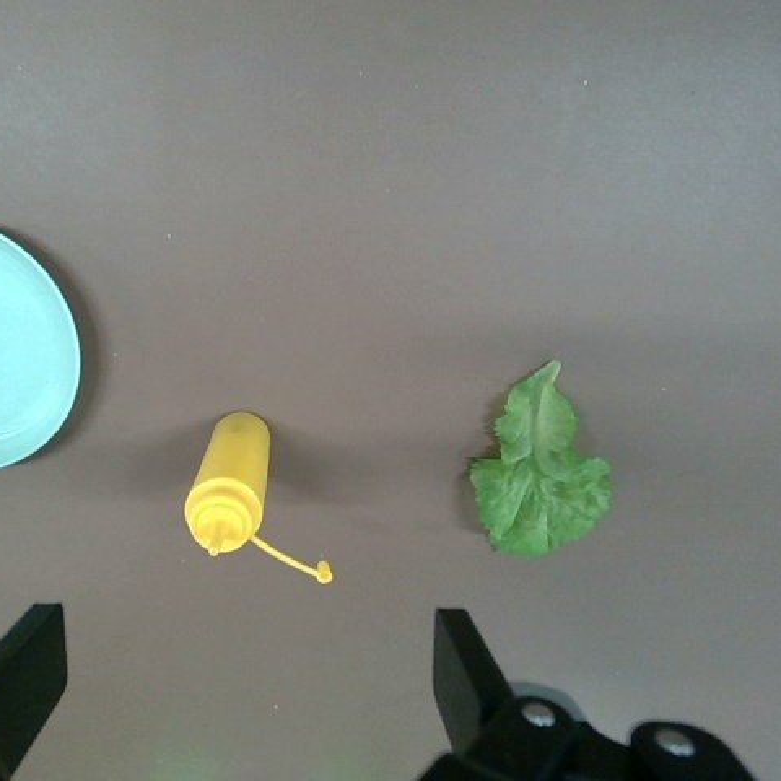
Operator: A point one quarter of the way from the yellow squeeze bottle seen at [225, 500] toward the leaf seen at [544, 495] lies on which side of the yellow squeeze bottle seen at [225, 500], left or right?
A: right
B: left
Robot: A
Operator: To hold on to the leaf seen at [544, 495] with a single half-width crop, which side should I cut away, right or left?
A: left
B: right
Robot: A
